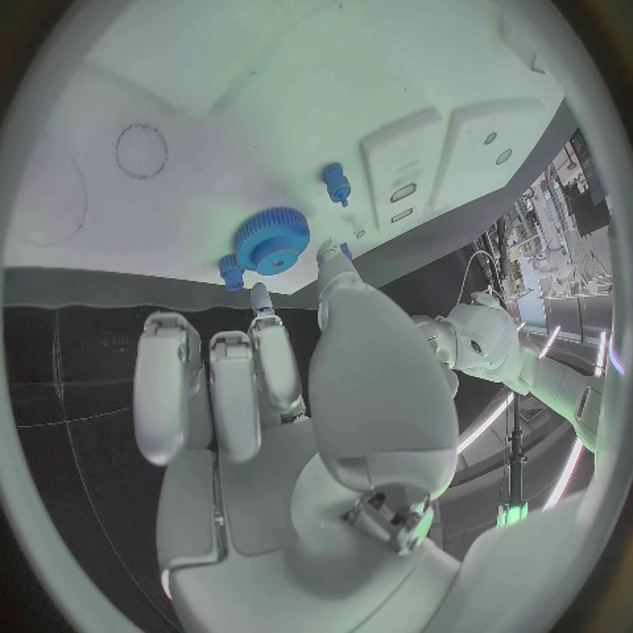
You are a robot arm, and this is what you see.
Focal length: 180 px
What's the 3D distance the gear located at x=273, y=240 to the point at x=199, y=205 (centimeters)?
5.2 cm
How far back from the lens is the point at x=389, y=257 (centimeters)?
31.3 cm
distance from camera to the point at x=443, y=231 (centimeters)?
25.9 cm
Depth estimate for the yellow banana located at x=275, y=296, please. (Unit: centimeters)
no yellow banana visible
